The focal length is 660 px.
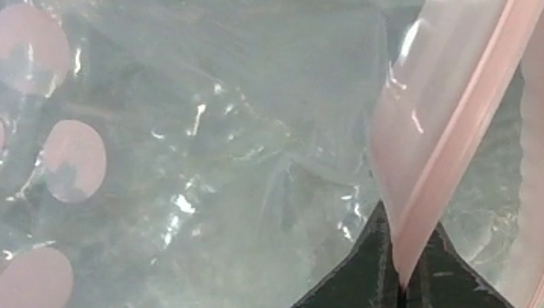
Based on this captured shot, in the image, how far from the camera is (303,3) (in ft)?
1.035

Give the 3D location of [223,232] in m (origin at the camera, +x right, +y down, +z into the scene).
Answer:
(-0.021, 0.037, 0.320)

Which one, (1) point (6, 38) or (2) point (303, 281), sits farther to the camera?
(1) point (6, 38)

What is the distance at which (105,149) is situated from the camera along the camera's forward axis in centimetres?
32.8

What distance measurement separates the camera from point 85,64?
1.093ft

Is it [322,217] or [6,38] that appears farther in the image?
[6,38]

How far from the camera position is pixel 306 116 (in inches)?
12.44

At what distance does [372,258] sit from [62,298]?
25.5 centimetres

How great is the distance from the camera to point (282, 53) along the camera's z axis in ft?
1.040

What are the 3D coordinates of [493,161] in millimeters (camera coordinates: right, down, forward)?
(106, 4, 303)

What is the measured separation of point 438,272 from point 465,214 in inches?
8.53

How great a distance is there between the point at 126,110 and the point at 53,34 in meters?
0.051

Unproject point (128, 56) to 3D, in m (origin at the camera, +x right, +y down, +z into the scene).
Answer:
(-0.065, -0.046, 0.328)

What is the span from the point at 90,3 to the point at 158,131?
0.069 m

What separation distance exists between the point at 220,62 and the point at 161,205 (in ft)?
0.236

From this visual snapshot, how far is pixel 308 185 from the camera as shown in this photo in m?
0.316

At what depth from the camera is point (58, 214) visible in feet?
1.087

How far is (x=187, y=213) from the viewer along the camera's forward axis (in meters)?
0.322

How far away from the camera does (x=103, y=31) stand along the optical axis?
1.086ft

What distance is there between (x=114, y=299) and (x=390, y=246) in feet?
0.774
